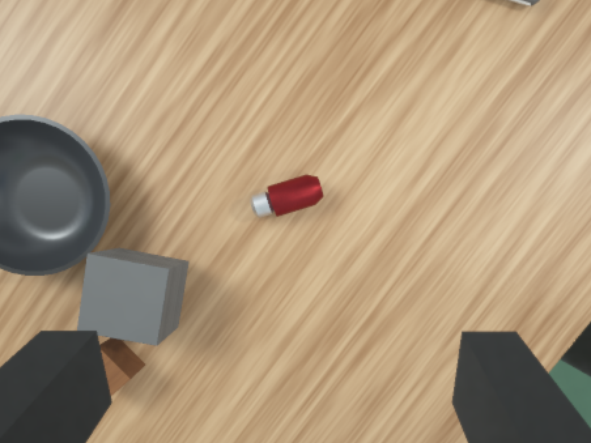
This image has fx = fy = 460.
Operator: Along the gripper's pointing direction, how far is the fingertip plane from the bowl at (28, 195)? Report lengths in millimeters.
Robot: Roughly 218 mm
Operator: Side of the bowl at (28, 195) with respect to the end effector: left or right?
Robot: Left
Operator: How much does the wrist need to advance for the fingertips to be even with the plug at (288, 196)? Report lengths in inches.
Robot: Roughly 8.2 in
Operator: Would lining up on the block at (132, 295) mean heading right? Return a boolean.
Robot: False
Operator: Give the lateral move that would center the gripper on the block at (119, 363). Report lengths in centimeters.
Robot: Left 12.7 cm
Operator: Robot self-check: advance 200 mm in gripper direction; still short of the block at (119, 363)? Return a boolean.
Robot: False
